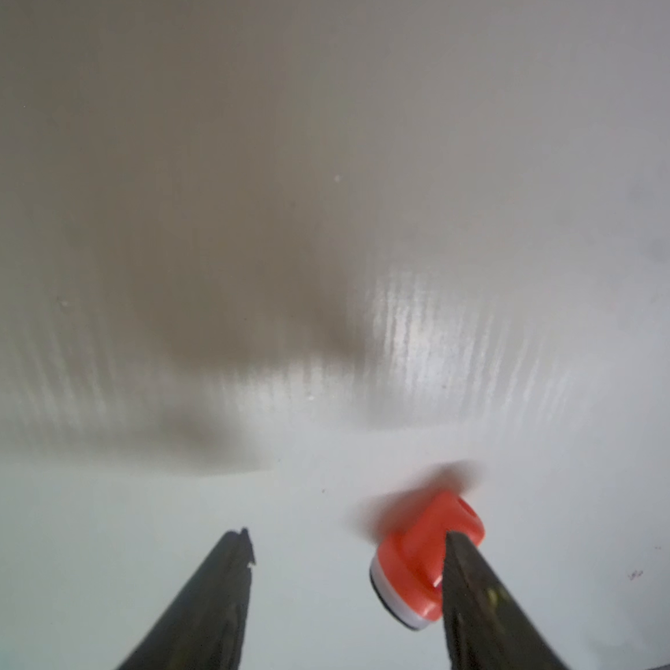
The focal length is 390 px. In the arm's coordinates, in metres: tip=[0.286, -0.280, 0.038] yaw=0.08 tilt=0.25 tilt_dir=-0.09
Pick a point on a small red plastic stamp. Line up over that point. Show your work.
Small red plastic stamp: pixel (414, 566)
Spot straight below the gripper: (326, 473)
Gap right in the picture: about 0.026 m
Gap up in the picture: about -0.034 m
Picture right, in the arm's axes = (cos(yaw), sin(yaw)) = (cos(0.08), sin(0.08)) = (0.997, 0.080)
Picture up, in the arm's axes = (-sin(yaw), cos(yaw)) = (-0.080, 0.997)
Move = gap right * picture right + gap up * picture up = 0.026 * (0.997, 0.080) + (-0.034) * (-0.080, 0.997) = (0.029, -0.032) m
New position = tip + move = (0.286, -0.280) + (0.029, -0.032) = (0.315, -0.312) m
Length of the move = sqrt(0.029^2 + (-0.032)^2) = 0.043 m
Lined up already (within 0.02 m)? 0.043 >= 0.02, so no
